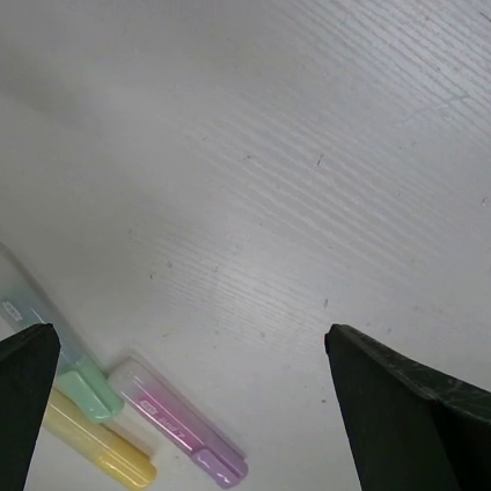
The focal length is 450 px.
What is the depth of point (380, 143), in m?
0.212
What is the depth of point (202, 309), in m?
0.255
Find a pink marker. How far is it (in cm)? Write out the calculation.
Position in the image: (132, 381)
Opposite edges: (166, 437), (190, 411)
Apparent size = √((190 - 166)² + (437 - 411)²) = 35 px
Actual size ≈ 2.2 cm
Distance from the camera = focal length · actual size / apparent size = 450 · 2.2 / 35 = 28.3 cm
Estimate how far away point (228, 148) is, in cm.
21.3
